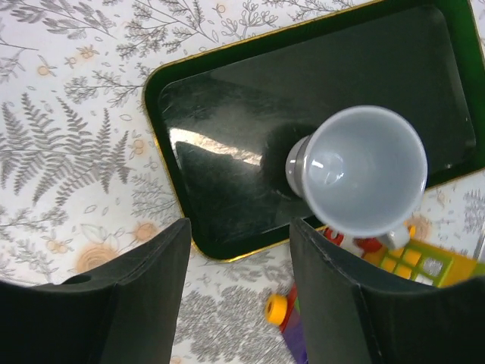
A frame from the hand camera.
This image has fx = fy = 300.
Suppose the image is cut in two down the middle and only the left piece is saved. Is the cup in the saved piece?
no
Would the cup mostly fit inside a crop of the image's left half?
no
